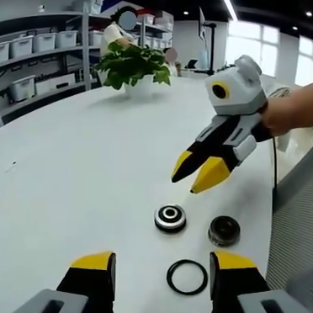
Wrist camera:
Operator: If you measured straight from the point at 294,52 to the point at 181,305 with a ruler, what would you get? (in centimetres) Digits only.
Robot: 577.7
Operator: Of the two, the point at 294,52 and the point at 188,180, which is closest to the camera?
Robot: point at 188,180
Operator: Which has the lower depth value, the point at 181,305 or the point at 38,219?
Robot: point at 181,305
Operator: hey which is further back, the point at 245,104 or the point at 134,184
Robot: point at 134,184
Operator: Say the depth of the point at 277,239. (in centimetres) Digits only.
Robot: 21.9
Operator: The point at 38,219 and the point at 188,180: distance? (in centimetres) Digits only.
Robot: 27.0
